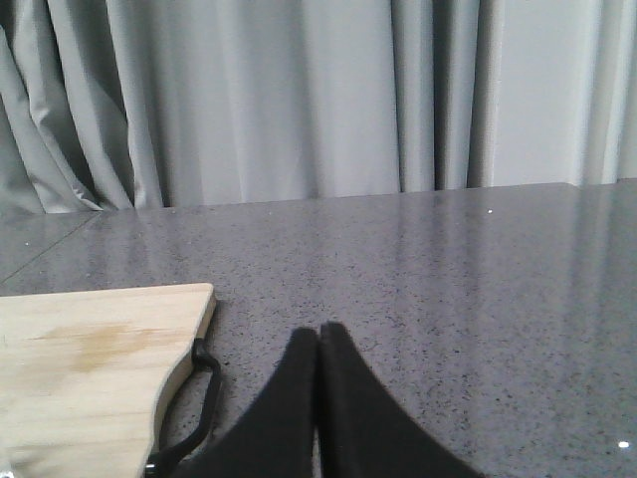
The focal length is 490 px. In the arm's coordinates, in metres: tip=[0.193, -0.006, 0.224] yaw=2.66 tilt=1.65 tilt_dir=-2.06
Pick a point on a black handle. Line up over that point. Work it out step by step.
Black handle: pixel (162, 462)
Spot straight below the gripper: below the picture
Error right in the picture ≈ -0.082 m
Error up in the picture ≈ 0.082 m
Picture right, in the arm's axes = (cos(yaw), sin(yaw)) = (cos(2.66), sin(2.66)) = (-0.886, 0.463)
Picture up, in the arm's axes = (-sin(yaw), cos(yaw)) = (-0.463, -0.886)
Move = error right × picture right + error up × picture up = -0.082 × (-0.886, 0.463) + 0.082 × (-0.463, -0.886) = (0.035, -0.111) m
New position = tip + move = (0.193, -0.006) + (0.035, -0.111) = (0.228, -0.117) m
Length of the move = √(0.035² + (-0.111)²) = 0.116 m
Lined up to begin with (within 0.02 m)? 0.116 ≥ 0.02, so no
